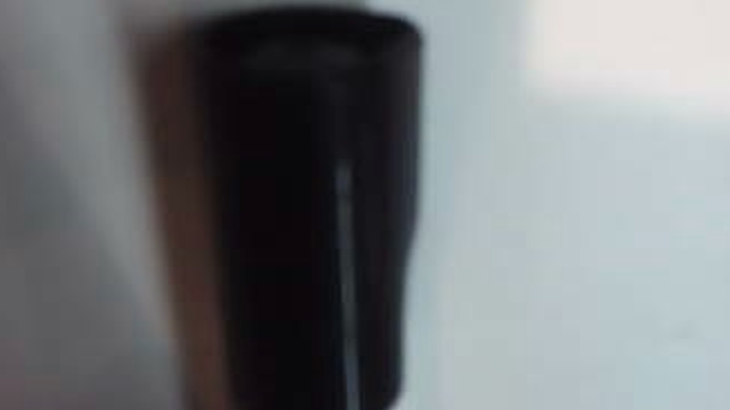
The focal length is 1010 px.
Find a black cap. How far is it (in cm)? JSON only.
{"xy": [307, 88], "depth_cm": 6.9}
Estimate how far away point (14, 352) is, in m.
0.09
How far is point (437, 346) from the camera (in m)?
0.10
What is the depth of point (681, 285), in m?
0.10
